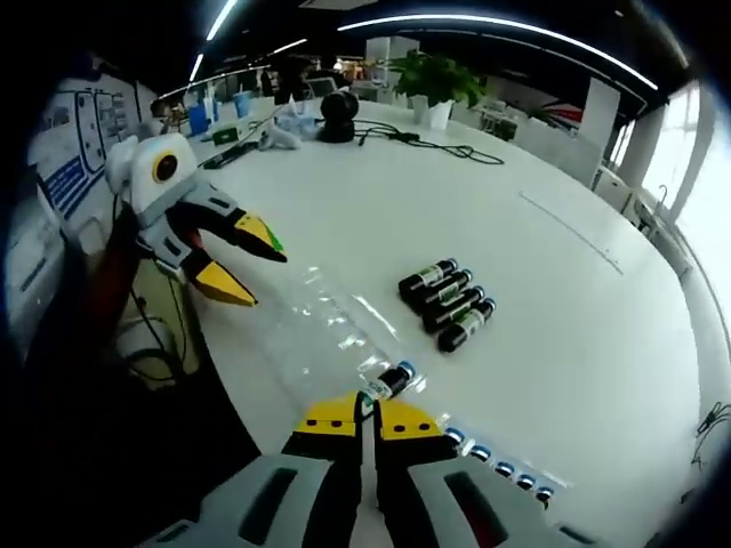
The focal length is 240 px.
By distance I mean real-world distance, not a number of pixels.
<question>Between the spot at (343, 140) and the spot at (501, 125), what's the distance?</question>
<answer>~358.6cm</answer>
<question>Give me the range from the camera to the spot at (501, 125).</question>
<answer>~273.2cm</answer>
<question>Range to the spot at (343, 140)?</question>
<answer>~52.8cm</answer>
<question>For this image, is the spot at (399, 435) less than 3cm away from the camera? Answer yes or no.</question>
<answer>no</answer>
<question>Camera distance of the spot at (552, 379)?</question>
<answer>~16.9cm</answer>
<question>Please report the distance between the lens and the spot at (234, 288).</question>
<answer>~14.9cm</answer>
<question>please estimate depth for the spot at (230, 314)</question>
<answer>~19.5cm</answer>
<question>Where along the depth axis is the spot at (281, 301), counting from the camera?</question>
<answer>~21.0cm</answer>
